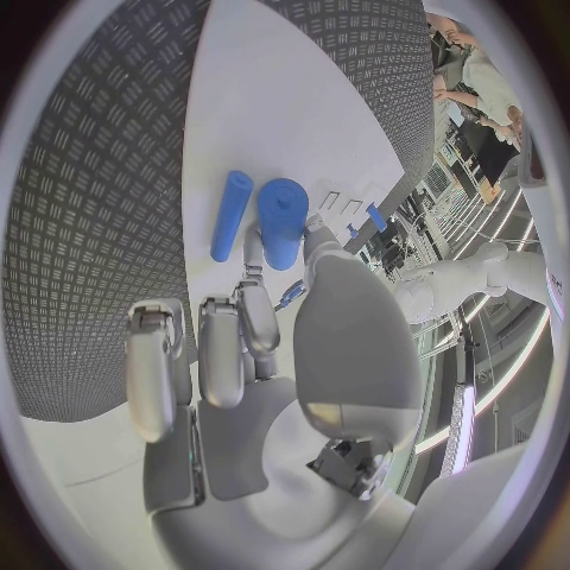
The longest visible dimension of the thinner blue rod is 49 mm.
